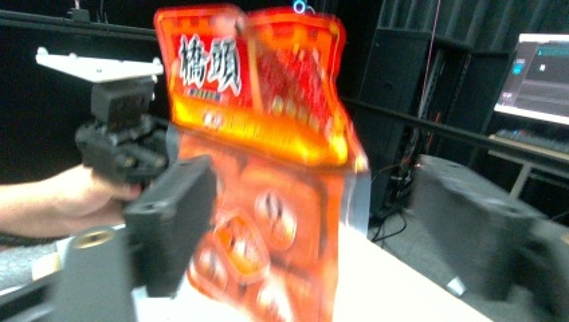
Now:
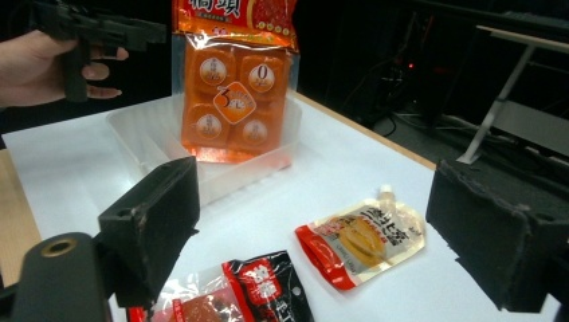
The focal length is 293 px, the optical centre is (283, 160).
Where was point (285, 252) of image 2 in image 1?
out of view
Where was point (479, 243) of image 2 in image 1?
on the gripper
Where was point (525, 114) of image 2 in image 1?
hidden
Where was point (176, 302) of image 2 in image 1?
out of view
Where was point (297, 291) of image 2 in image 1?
out of view
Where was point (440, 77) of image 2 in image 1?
hidden
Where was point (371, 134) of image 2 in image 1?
[380, 253]
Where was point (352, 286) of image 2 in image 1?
out of view
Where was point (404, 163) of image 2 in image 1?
[411, 288]
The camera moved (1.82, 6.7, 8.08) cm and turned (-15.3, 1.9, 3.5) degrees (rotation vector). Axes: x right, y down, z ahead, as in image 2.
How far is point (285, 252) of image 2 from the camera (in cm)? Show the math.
Match in image 1: out of view, so can't triangulate
Estimated depth ≈ 30.4 cm
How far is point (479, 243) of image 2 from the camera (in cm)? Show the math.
Match in image 1: it moves with the camera, so can't triangulate
Estimated depth ≈ 7.4 cm
